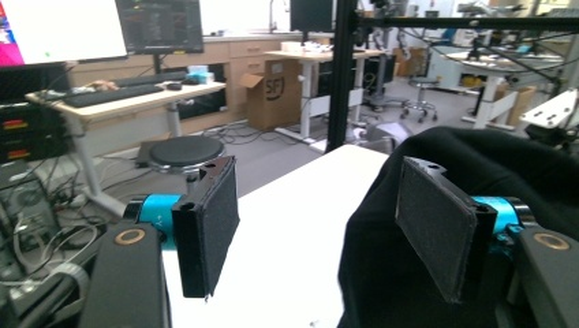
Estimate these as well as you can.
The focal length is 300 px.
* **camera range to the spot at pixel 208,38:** 9 feet.
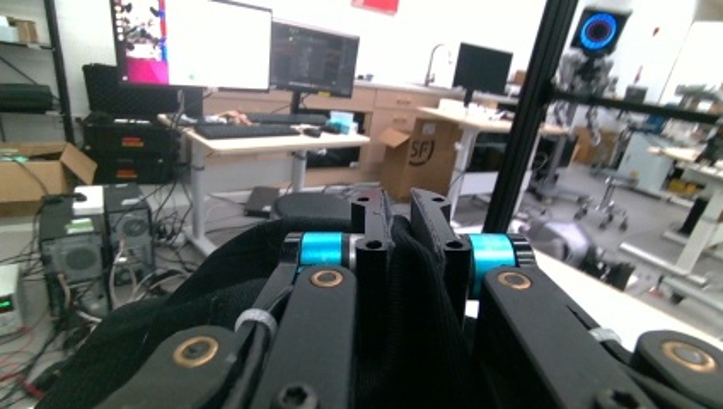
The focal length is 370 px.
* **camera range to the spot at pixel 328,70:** 6 feet.
